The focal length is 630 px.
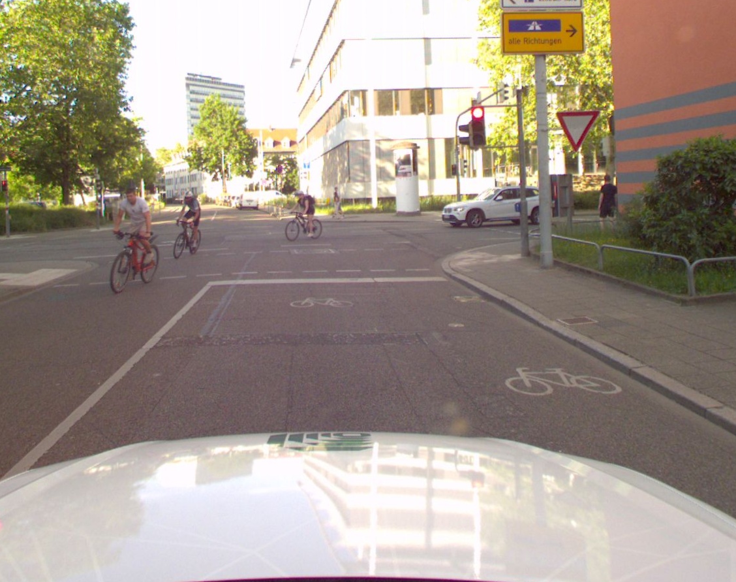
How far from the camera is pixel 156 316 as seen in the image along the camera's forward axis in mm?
8260

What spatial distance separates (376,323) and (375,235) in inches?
547

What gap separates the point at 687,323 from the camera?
23.3ft

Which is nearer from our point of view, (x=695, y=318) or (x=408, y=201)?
(x=695, y=318)

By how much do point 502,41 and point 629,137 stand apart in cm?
777

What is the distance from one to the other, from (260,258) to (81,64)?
74.1 feet

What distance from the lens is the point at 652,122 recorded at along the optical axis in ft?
52.1

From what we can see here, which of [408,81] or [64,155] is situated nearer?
[64,155]

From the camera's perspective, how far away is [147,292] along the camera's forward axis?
10.6m

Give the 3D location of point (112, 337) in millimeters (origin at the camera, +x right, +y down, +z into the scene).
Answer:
(-2941, 517, 7174)

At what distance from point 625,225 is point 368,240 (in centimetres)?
867

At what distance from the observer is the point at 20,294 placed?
438 inches

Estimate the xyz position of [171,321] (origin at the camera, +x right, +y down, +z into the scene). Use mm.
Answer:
(-2451, 367, 7800)

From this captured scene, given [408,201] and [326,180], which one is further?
[326,180]

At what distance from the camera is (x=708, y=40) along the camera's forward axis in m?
13.7

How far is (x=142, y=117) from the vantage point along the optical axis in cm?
6105

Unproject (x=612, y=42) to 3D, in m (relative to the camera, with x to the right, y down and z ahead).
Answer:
(6.54, -6.63, 16.89)

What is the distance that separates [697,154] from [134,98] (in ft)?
134

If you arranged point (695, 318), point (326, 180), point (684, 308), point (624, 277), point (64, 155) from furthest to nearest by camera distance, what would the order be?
point (326, 180), point (64, 155), point (624, 277), point (684, 308), point (695, 318)

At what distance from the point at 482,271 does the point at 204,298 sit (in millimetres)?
5160

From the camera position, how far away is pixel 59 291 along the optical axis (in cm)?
1146

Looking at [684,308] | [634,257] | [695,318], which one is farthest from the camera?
[634,257]

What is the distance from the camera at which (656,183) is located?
950cm
